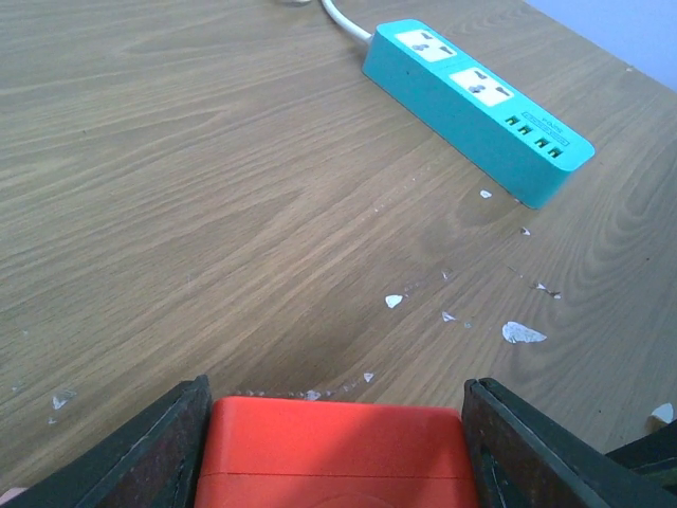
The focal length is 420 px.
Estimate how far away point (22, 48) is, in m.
0.223
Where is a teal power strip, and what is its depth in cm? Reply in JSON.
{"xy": [523, 147], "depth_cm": 23.7}
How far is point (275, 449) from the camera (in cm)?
8.0
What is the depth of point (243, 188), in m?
0.203
